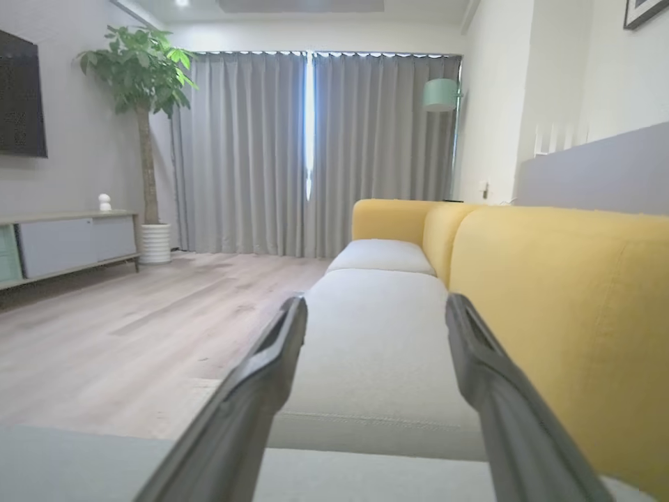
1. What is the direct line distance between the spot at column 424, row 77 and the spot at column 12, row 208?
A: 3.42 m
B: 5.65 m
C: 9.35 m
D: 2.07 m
A
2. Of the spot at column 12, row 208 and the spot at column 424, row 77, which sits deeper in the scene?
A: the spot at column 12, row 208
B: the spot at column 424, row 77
B
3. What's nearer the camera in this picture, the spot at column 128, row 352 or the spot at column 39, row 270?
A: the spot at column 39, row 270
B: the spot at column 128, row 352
B
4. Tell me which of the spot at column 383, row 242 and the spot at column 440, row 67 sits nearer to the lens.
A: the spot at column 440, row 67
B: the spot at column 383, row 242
B
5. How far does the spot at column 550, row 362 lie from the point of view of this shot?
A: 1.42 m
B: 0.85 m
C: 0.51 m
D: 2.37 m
C
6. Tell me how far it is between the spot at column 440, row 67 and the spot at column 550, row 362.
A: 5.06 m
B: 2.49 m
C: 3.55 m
C
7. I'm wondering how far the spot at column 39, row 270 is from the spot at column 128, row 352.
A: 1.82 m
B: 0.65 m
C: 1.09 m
C
